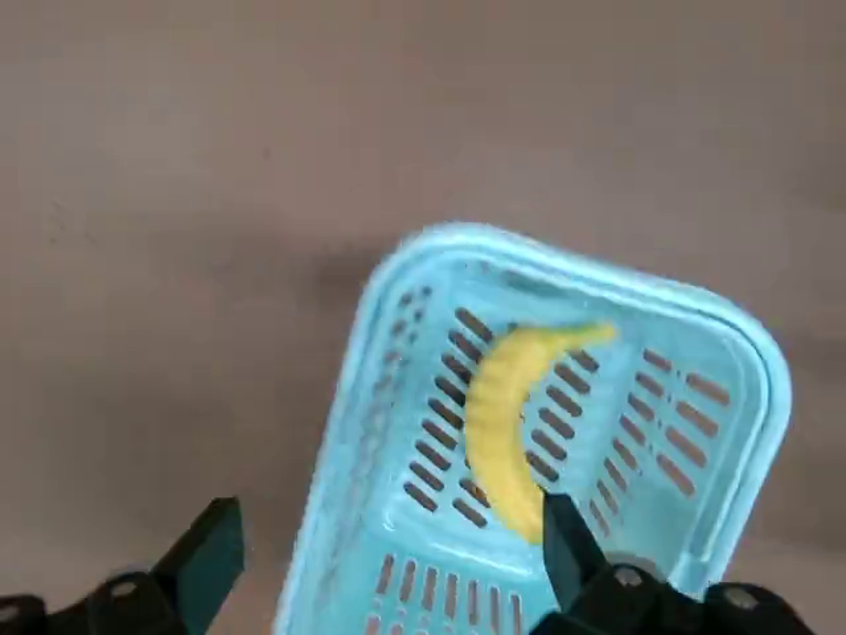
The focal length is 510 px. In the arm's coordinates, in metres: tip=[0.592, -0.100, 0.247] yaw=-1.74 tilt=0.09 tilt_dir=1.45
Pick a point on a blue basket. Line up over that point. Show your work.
Blue basket: at (656, 426)
Where the gripper would land: (443, 356)
Offset right in the image ≈ 0.130 m
Offset up in the image ≈ -0.026 m
Image right, in the arm's axes = (cos(yaw), sin(yaw)) = (cos(-1.74), sin(-1.74)) = (-0.168, -0.986)
Image up, in the arm's axes = (-sin(yaw), cos(yaw)) = (0.986, -0.168)
Move = offset right * image right + offset up * image up = 0.130 * (-0.168, -0.986) + (-0.026) * (0.986, -0.168) = (-0.047, -0.124) m
New position = tip + move = (0.592, -0.100) + (-0.047, -0.124) = (0.545, -0.224) m
Distance to move = sqrt((-0.047)^2 + (-0.124)^2) = 0.133 m
Lined up before moving (within 0.02 m)? 0.133 >= 0.02, so no
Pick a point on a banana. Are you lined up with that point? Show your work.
Banana: at (518, 360)
Where the gripper would land: (443, 356)
Offset right in the image ≈ 0.053 m
Offset up in the image ≈ 0.002 m
Image right, in the arm's axes = (cos(yaw), sin(yaw)) = (cos(-1.74), sin(-1.74)) = (-0.168, -0.986)
Image up, in the arm's axes = (-sin(yaw), cos(yaw)) = (0.986, -0.168)
Move = offset right * image right + offset up * image up = 0.053 * (-0.168, -0.986) + 0.002 * (0.986, -0.168) = (-0.007, -0.053) m
New position = tip + move = (0.592, -0.100) + (-0.007, -0.053) = (0.585, -0.153) m
Distance to move = sqrt((-0.007)^2 + (-0.053)^2) = 0.053 m
Lined up (within 0.02 m)? 0.053 >= 0.02, so no
